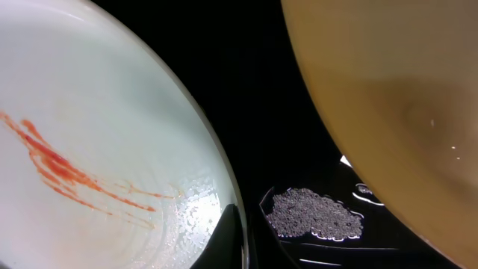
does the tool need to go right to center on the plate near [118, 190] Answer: No.
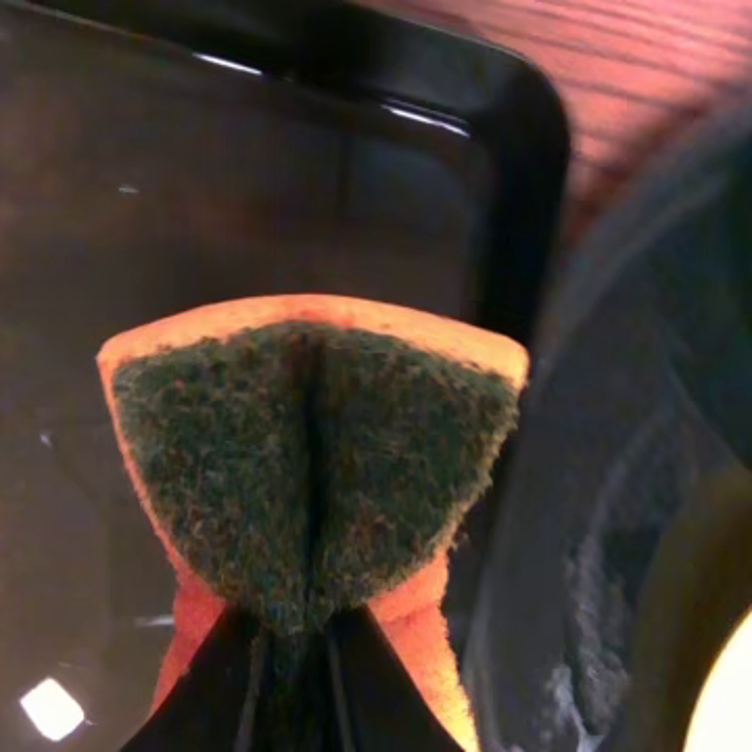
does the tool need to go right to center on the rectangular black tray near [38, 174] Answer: No.
